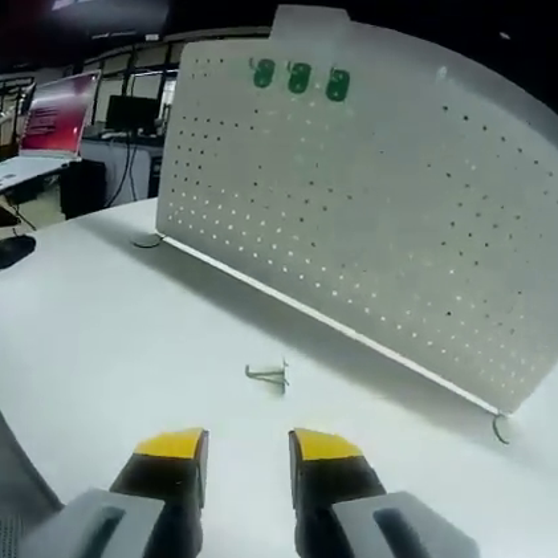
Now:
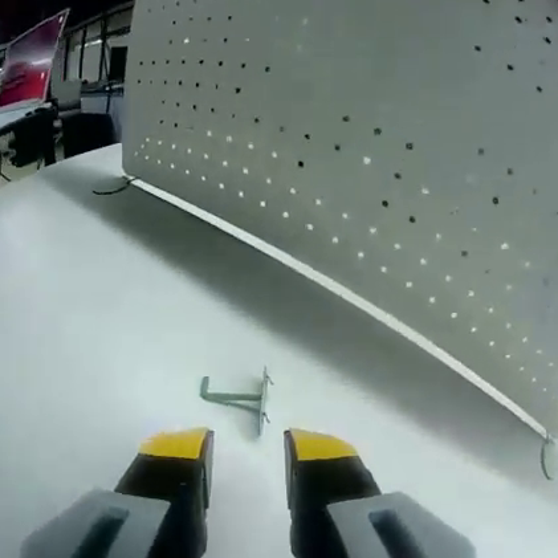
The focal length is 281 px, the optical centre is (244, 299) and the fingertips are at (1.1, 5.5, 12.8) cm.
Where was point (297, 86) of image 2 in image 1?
[299, 182]
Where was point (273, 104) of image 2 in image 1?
[279, 196]
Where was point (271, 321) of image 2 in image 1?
[283, 338]
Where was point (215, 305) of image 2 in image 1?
[244, 326]
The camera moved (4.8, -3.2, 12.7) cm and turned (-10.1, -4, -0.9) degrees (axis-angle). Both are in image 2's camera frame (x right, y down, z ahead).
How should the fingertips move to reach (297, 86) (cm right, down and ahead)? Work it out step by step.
Same point in image 1: (299, 182)
Lens distortion: too large to triangulate
Depth by eye ~ 17.3 cm
Right of the camera ~ 4.2 cm
Down from the camera ~ -16.9 cm
From the fingertips = (right, down, depth) - fingertips = (4.2, -16.9, 17.3) - (1.1, 5.5, 12.8) = (3.1, -22.4, 4.5) cm
Between the fingers? no
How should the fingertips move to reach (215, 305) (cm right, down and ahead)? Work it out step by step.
Same point in image 1: (244, 326)
Lens distortion: small
Corrected for the turn = (244, 326) rotated by (10.1, 4, 0.9) degrees = (264, 276)
Disparity in x = 264 - 215 = 49 px
Pixels from centre = 264 - 244 = 20 px
Depth = (focal length * move right - pixels from centre * move ahead) / disparity = (281 * 4.8 - 20 * 12.7) / 49 = (1348.8 - 254) / 49 = 1094.8 / 49 = 22.3 cm
Right of the camera = (x - centre x) * depth / focal length = (215 - 244) * 22.3 / 281 = -2.3 cm
Down from the camera = (y - centre y) * depth / focal length = (305 - 299) * 22.3 / 281 = 0.5 cm
From the fingertips = (right, down, depth) - fingertips = (-2.3, 0.5, 22.3) - (1.1, 5.5, 12.8) = (-3.4, -5.0, 9.5) cm
Between the fingers? no
